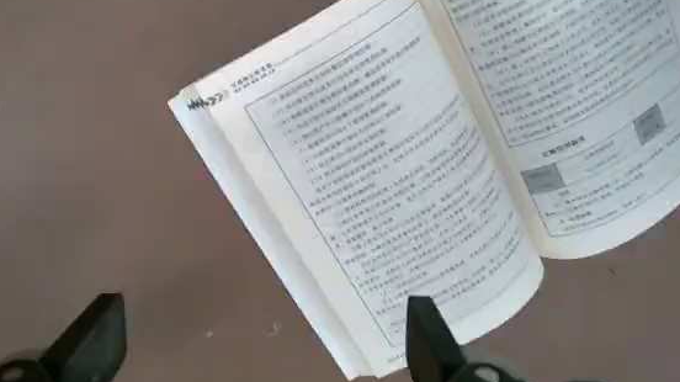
The open book at (391, 179) sits 0.15m from the gripper's fingertips.
